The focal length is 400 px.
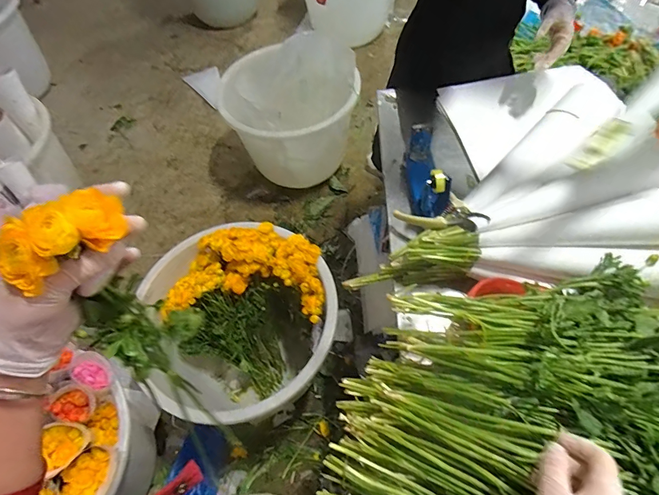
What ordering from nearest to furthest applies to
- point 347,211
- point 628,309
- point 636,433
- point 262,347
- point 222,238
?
point 636,433
point 628,309
point 222,238
point 262,347
point 347,211

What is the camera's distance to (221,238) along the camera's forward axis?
1214 millimetres

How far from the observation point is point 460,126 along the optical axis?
0.95 meters

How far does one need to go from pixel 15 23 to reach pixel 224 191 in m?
1.44

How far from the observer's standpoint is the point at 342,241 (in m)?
1.73

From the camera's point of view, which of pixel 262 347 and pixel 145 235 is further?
pixel 145 235

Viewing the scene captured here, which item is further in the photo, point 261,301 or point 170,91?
point 170,91

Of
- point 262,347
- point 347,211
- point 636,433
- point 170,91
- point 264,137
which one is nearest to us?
point 636,433

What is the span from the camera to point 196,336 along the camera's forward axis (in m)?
1.28

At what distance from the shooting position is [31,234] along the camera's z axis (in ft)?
0.86

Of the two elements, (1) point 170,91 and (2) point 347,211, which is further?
(1) point 170,91

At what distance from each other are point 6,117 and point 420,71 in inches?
55.92

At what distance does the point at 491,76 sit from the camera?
1.03 meters

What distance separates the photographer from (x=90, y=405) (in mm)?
1009

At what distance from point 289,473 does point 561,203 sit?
1.13 meters

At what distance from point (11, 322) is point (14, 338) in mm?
14

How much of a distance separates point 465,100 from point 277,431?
46.19 inches

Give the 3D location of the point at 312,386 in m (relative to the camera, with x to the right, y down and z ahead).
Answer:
(-0.062, 0.494, 1.417)

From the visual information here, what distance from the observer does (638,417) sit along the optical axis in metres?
0.44

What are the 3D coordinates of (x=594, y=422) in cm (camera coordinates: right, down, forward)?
(30.4, 20.0, 45.7)

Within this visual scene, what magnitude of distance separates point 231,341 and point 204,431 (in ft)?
1.13

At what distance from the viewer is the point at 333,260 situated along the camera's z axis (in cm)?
170.0

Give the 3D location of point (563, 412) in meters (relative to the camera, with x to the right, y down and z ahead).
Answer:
(0.283, 0.200, 0.483)
